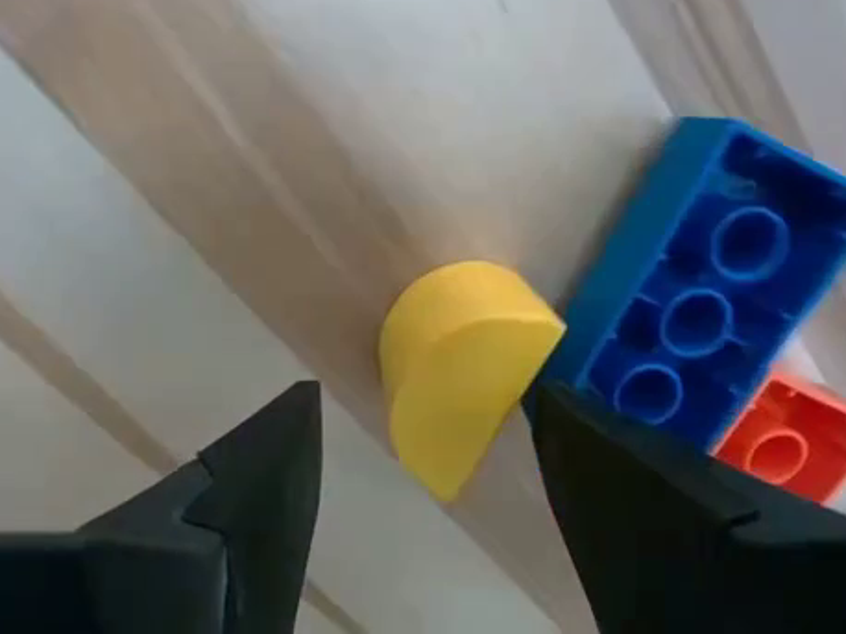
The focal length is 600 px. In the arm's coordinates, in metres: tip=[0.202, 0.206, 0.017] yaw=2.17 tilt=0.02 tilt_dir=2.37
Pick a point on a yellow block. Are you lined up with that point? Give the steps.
Yellow block: pixel (473, 329)
Going straight down, the gripper lands at: (436, 407)
Offset right in the image: about 0.005 m
Offset up in the image: about 0.017 m
Image right, in the arm's axes = (cos(yaw), sin(yaw)) = (cos(2.17), sin(2.17)) = (-0.564, 0.826)
Image up, in the arm's axes = (-sin(yaw), cos(yaw)) = (-0.826, -0.564)
Move = offset right * image right + offset up * image up = 0.005 * (-0.564, 0.826) + 0.017 * (-0.826, -0.564) = (-0.017, -0.005) m
Target = tip + move = (0.202, 0.206) + (-0.017, -0.005) = (0.185, 0.201) m
Length of the move = sqrt((-0.017)^2 + (-0.005)^2) = 0.018 m
Lined up (within 0.02 m)? 0.018 < 0.02, so yes
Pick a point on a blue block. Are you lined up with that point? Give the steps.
Blue block: pixel (741, 230)
Going straight down, the gripper lands at: (436, 407)
Offset right in the image: about 0.052 m
Offset up in the image: about 0.032 m
Image right, in the arm's axes = (cos(yaw), sin(yaw)) = (cos(2.17), sin(2.17)) = (-0.564, 0.826)
Image up, in the arm's axes = (-sin(yaw), cos(yaw)) = (-0.826, -0.564)
Move = offset right * image right + offset up * image up = 0.052 * (-0.564, 0.826) + 0.032 * (-0.826, -0.564) = (-0.056, 0.025) m
Target = tip + move = (0.202, 0.206) + (-0.056, 0.025) = (0.146, 0.231) m
Length of the move = sqrt((-0.056)^2 + 0.025^2) = 0.061 m
Lined up (within 0.02 m)? 0.061 >= 0.02, so no
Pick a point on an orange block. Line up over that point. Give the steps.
Orange block: pixel (802, 438)
Going straight down, the gripper lands at: (436, 407)
Offset right in the image: about 0.072 m
Offset up in the image: about -0.008 m
Image right, in the arm's axes = (cos(yaw), sin(yaw)) = (cos(2.17), sin(2.17)) = (-0.564, 0.826)
Image up, in the arm's axes = (-sin(yaw), cos(yaw)) = (-0.826, -0.564)
Move = offset right * image right + offset up * image up = 0.072 * (-0.564, 0.826) + (-0.008) * (-0.826, -0.564) = (-0.034, 0.064) m
Target = tip + move = (0.202, 0.206) + (-0.034, 0.064) = (0.168, 0.270) m
Length of the move = sqrt((-0.034)^2 + 0.064^2) = 0.072 m
Lined up before moving (within 0.02 m)? 0.072 >= 0.02, so no
